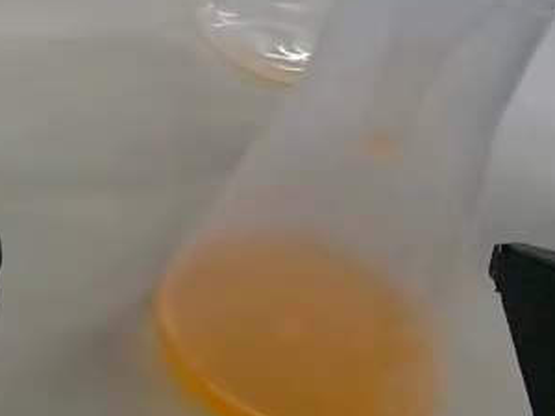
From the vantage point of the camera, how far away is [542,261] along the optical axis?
0.308 ft

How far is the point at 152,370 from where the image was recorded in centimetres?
19.8

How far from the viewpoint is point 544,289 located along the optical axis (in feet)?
0.305

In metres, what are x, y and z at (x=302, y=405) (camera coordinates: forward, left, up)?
(0.197, -0.006, -0.053)

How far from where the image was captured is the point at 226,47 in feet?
1.301

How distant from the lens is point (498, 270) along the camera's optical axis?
0.107m

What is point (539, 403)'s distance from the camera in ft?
0.305

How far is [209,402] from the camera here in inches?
7.63

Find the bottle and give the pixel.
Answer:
[361, 176]

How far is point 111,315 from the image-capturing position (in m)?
0.210
